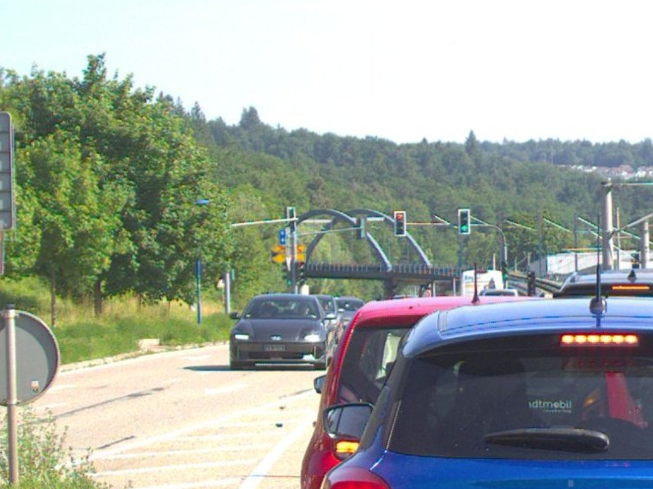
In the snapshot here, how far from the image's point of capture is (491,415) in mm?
9074

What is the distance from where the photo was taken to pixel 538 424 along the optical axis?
7.95 m

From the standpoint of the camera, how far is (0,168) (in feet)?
209

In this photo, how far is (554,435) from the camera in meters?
8.94

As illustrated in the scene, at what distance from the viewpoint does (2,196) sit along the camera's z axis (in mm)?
63676

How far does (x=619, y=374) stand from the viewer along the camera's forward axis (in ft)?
26.1

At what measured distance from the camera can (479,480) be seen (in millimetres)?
7944
